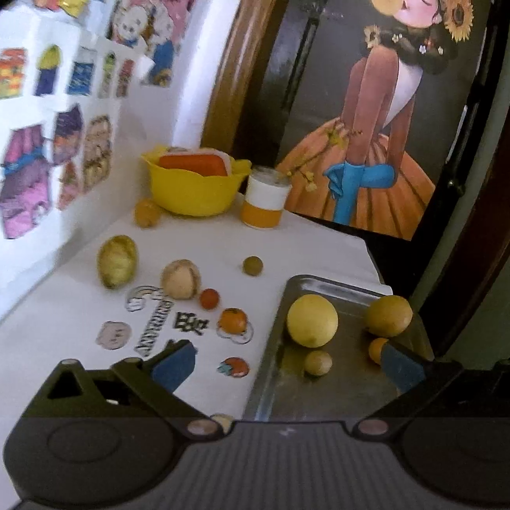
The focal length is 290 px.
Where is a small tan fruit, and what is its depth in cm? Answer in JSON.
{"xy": [181, 275], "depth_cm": 31.2}
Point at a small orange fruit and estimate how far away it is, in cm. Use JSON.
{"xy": [234, 321], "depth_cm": 30.1}
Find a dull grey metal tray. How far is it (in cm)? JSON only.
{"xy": [356, 387], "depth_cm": 28.4}
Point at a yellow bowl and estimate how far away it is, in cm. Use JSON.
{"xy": [181, 192], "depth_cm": 45.6}
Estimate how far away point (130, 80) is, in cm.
32.1
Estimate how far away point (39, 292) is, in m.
0.248
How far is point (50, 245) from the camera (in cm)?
25.5
